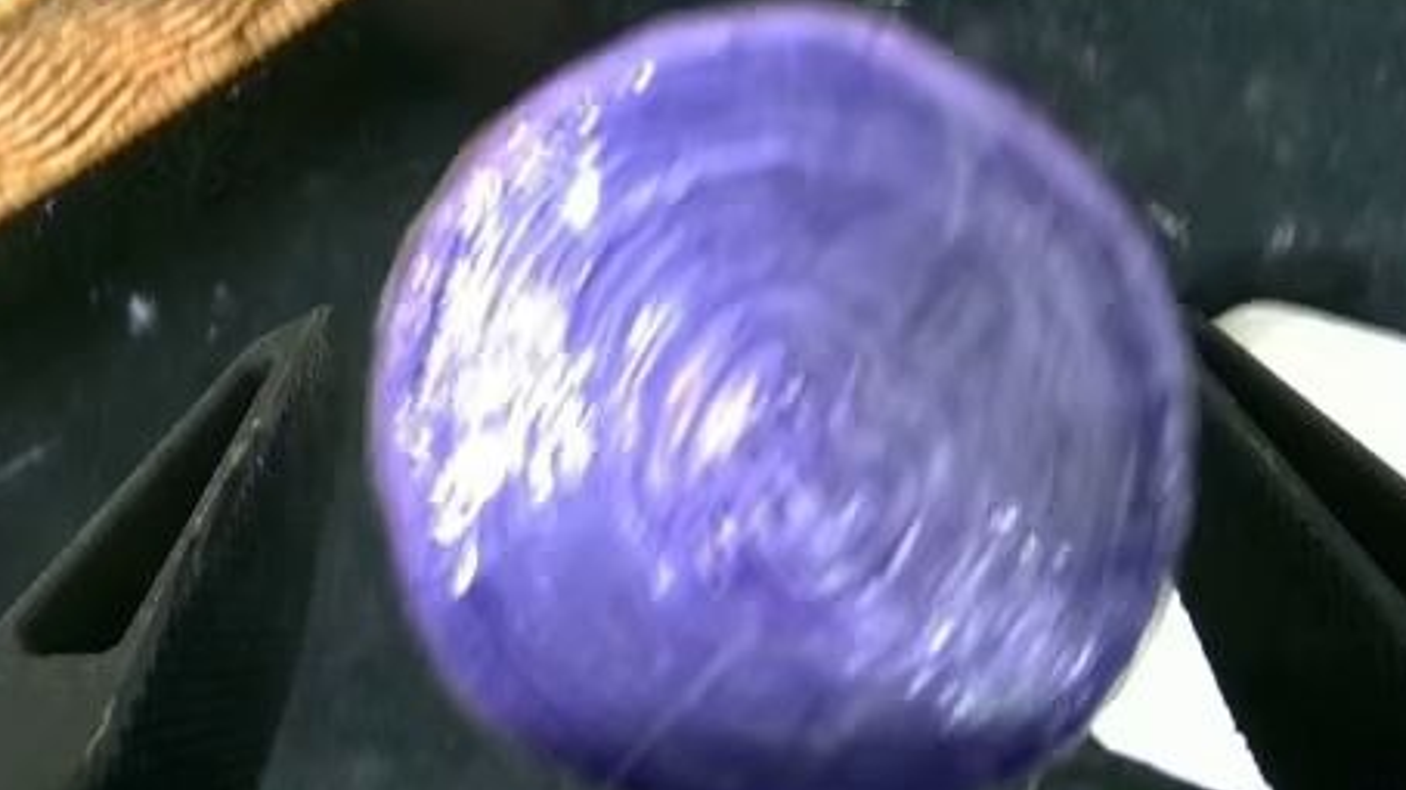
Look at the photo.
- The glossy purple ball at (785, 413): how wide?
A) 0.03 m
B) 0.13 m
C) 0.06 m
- C)
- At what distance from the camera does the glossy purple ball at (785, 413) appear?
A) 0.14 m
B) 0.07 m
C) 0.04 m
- B)
